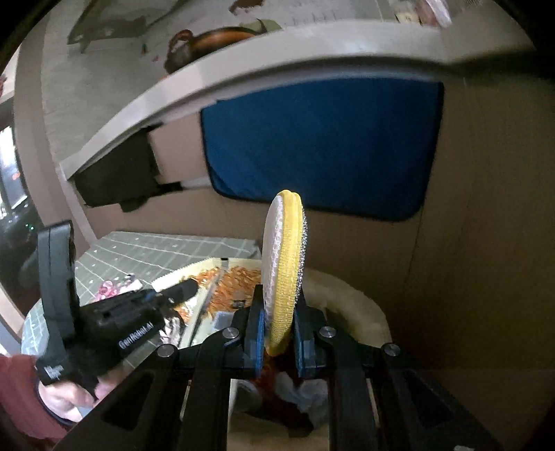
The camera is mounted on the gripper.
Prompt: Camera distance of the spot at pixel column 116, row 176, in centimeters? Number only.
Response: 46.8

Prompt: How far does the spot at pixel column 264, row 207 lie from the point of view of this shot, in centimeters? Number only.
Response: 38.2

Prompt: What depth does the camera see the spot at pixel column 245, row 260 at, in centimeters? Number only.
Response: 21.7

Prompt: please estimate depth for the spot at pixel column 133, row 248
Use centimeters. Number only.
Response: 49.5

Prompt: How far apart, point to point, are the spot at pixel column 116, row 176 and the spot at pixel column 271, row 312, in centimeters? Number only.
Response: 62.4

